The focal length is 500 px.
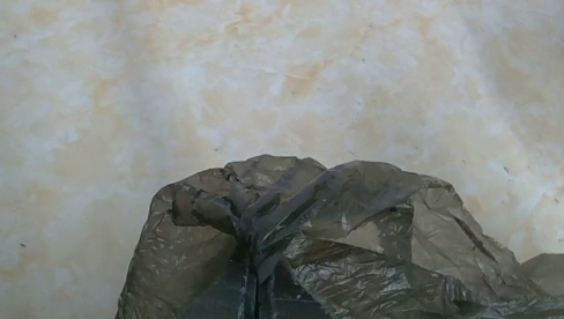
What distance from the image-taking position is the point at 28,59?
471mm

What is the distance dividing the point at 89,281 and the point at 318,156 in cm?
23.1

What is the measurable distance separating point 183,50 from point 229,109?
0.264 feet

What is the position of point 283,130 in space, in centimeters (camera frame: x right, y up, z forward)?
(0.1, 2.8, 48.1)

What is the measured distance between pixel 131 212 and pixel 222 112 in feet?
0.421

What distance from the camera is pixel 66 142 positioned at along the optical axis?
44.1 cm

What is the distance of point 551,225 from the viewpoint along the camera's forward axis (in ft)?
1.585

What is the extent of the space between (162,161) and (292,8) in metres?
0.224

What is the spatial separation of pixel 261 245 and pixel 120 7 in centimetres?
45.1

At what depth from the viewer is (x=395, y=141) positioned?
49.5 centimetres

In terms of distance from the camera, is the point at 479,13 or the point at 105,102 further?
the point at 479,13

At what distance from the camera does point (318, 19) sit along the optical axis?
54.5 cm

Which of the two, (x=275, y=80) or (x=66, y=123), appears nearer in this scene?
(x=66, y=123)

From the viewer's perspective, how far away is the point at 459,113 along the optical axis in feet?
1.713

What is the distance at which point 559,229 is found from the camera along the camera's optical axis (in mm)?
483

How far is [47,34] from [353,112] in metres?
0.310

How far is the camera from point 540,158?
20.20 inches

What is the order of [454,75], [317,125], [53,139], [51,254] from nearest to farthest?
[51,254]
[53,139]
[317,125]
[454,75]

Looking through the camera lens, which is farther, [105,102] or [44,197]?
[105,102]

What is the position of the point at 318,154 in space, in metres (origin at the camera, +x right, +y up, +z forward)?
(0.034, 0.004, 0.477)

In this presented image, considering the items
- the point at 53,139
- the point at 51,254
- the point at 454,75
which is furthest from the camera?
the point at 454,75

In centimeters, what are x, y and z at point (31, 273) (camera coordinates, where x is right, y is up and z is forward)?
(-20.3, -9.2, 38.9)

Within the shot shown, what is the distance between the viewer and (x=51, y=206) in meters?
0.415
